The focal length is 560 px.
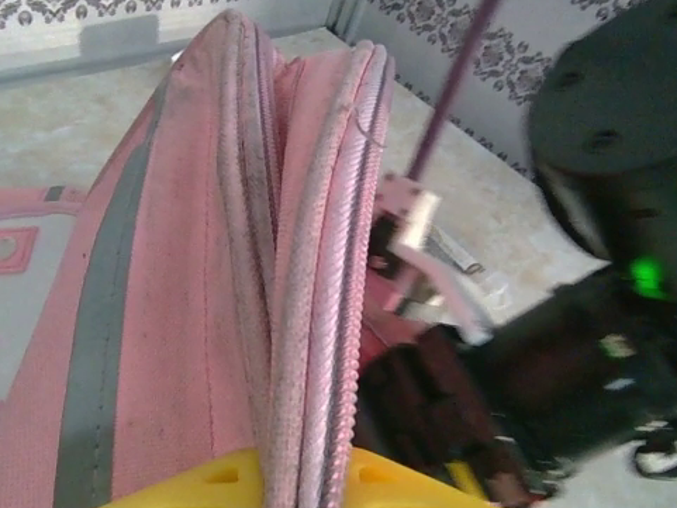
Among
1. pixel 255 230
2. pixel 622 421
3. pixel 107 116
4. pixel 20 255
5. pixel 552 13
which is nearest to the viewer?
pixel 255 230

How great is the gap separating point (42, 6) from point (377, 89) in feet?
1.827

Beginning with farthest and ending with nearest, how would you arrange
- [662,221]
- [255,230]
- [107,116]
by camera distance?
[107,116], [662,221], [255,230]

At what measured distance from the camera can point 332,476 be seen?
6.8 centimetres

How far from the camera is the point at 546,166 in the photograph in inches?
5.60

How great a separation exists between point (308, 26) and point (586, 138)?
0.782 meters

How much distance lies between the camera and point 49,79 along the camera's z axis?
53.6 centimetres

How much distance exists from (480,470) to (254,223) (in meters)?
0.122

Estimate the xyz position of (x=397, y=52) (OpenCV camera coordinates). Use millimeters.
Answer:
(88, -303, 855)

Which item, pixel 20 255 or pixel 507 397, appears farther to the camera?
pixel 20 255

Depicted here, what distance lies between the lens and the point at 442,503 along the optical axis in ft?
0.238

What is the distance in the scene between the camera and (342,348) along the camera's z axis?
7.4 centimetres

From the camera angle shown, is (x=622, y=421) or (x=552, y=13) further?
(x=552, y=13)

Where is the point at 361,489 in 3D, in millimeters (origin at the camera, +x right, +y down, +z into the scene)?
(3, 32, 75)

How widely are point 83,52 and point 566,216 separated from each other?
58.2cm

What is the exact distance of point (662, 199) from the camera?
0.422ft

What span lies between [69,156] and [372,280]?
0.358 m

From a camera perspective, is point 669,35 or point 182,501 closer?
point 182,501

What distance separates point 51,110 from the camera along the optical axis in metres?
0.502

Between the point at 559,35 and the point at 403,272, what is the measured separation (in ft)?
1.976

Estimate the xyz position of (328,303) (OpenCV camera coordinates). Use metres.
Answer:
(-0.001, 0.007, 0.075)

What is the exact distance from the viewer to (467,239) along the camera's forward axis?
588 mm

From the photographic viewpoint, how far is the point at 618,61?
0.477ft
